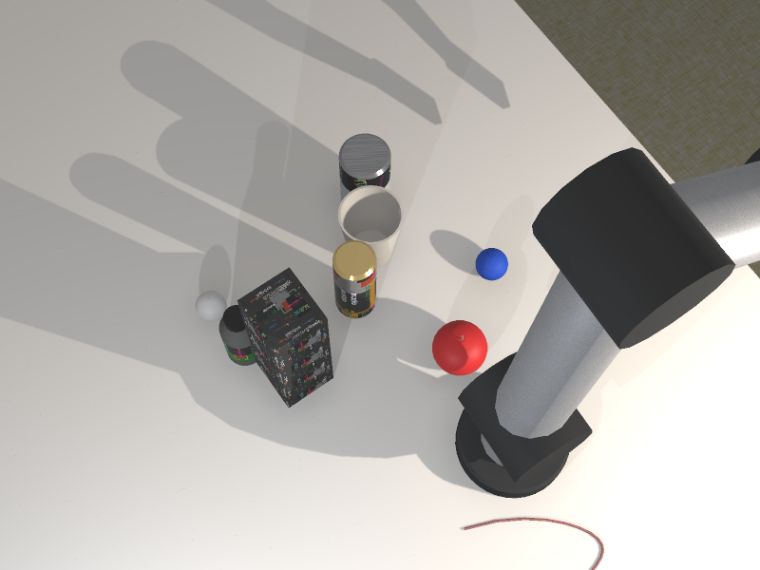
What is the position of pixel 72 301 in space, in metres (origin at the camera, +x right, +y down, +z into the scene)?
(-0.401, 0.022, 1.365)

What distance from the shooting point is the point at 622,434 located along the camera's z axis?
1.30 meters

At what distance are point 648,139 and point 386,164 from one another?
1156mm

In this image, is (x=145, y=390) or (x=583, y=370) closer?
(x=583, y=370)

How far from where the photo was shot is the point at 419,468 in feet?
4.21

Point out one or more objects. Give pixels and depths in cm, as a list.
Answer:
- ball (491, 264): 134.6 cm
- box (288, 336): 112.1 cm

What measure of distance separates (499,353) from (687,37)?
4.467ft

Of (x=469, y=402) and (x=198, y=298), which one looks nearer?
(x=469, y=402)

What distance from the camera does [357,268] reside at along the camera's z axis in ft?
4.07

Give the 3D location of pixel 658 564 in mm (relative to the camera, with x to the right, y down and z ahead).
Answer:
(331, 332, 1243)

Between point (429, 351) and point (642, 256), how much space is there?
0.62m

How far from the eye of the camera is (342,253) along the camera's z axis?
4.095 ft

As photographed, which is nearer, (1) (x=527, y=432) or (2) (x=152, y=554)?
(1) (x=527, y=432)

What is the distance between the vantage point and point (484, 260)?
1.35m

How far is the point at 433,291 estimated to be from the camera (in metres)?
1.38

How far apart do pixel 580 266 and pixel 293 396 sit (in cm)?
58.6

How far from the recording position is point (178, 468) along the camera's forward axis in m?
1.28

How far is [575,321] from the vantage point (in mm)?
859
